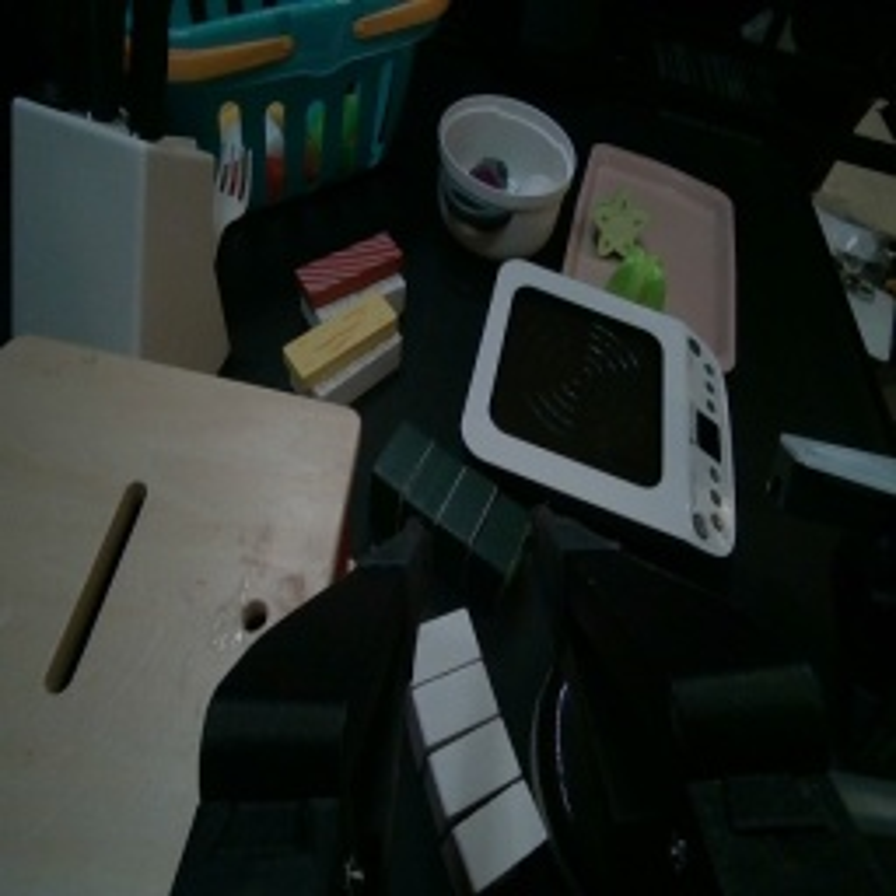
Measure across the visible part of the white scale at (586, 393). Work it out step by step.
True size ~ 18.6 cm
Opposite edges: (479, 350), (729, 451)
Size in the image = sqrt((729 - 479)**2 + (451 - 350)**2) = 270 px
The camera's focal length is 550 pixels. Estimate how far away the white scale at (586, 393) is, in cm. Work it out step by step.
Distance = focal length * true size / size in the image = 550 * 18.6 / 270 = 37.9 cm
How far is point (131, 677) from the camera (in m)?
0.180
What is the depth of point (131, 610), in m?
0.190
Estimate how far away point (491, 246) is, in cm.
47.3
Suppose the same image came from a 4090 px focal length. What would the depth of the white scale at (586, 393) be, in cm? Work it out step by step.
Distance = focal length * true size / size in the image = 4090 * 18.6 / 270 = 281.8 cm
